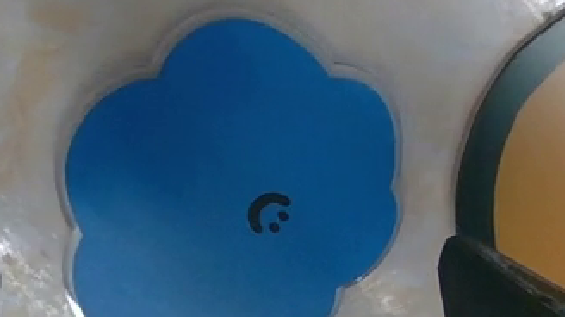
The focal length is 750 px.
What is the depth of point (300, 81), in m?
0.156
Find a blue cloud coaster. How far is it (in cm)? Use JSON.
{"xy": [229, 161], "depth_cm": 16.1}
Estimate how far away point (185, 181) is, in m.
0.164
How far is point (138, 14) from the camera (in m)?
0.158
